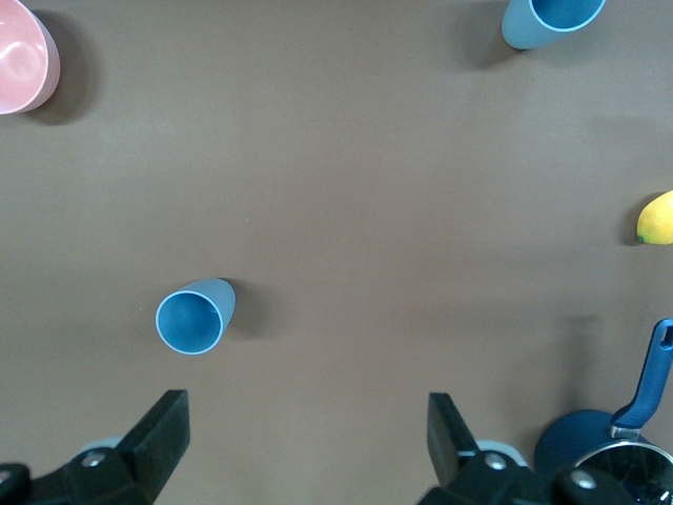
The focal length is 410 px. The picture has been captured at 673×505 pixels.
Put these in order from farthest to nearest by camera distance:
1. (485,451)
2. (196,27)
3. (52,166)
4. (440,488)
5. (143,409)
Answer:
1. (143,409)
2. (52,166)
3. (196,27)
4. (485,451)
5. (440,488)

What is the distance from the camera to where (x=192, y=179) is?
0.54 meters

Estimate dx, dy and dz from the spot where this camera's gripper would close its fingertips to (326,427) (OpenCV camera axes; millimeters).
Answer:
(-8, 200, 443)

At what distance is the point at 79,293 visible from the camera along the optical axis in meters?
0.57

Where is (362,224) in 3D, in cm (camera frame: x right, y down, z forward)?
(3.1, -3.9, 54.5)

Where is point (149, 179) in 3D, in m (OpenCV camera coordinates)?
(-0.251, -0.099, 0.538)

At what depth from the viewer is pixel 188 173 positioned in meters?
0.54

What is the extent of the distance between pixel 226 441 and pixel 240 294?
23.6 centimetres

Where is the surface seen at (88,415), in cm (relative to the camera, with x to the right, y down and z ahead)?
(-37.8, 24.3, 60.9)

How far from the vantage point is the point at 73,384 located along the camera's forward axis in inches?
23.58

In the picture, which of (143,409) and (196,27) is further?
(143,409)

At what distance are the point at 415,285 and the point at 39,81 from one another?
0.55 meters

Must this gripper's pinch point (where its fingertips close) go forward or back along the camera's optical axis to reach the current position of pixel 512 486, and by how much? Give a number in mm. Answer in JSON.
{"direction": "back", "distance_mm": 69}

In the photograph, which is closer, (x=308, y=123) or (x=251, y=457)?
(x=308, y=123)

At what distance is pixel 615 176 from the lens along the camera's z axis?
526 mm

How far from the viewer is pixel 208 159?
1.743ft

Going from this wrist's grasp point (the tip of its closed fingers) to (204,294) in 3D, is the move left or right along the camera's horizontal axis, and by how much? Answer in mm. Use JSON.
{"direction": "left", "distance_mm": 141}

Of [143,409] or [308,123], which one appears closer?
[308,123]

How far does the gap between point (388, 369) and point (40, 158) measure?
554 millimetres

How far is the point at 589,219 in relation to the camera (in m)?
0.54

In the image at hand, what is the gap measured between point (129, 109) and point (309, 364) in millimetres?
418

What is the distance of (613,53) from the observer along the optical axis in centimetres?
49.8

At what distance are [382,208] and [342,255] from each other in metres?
0.08

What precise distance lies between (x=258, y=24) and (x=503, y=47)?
0.30 metres

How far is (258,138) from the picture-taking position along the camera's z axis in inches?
20.66

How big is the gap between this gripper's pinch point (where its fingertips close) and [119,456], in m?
0.07

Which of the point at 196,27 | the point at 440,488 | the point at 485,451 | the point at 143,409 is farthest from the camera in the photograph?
the point at 143,409
